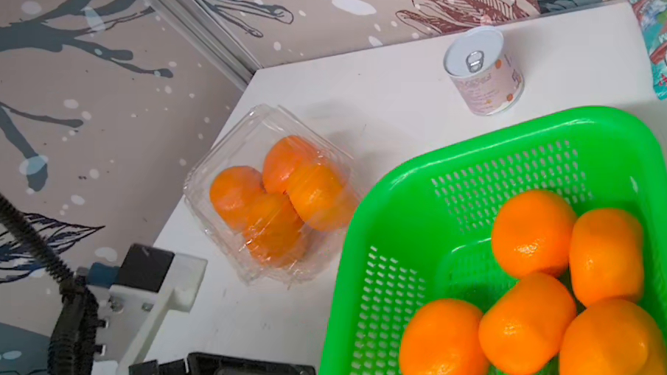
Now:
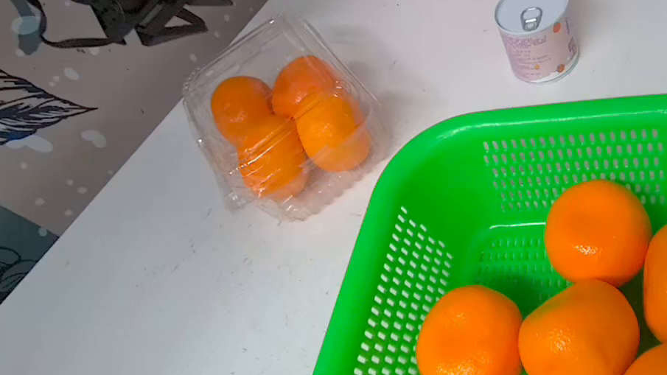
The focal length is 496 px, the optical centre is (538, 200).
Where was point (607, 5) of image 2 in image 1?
[539, 35]
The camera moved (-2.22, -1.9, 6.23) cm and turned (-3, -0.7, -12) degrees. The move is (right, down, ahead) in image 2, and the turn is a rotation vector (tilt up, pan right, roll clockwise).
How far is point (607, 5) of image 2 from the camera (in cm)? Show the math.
Same point in image 1: (539, 35)
Lens distortion: small, but non-square pixels can throw off triangulation
Estimated depth ~ 55.4 cm
